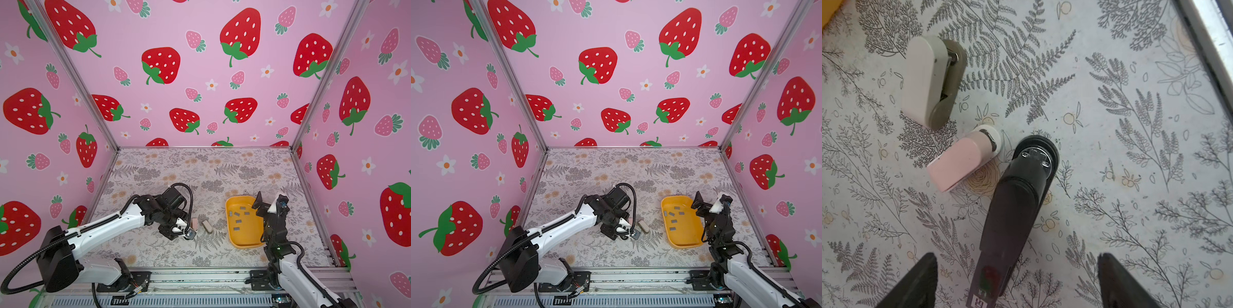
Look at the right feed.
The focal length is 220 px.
How far are the pincers' tips from the grey-white stapler @ (930, 78)? Tell me briefly.
I estimate 12.0 centimetres.
Distance the end effector must still advance to draw level with the black stapler @ (1013, 203)? Tell me briefly.
I'd say 3.8 centimetres.
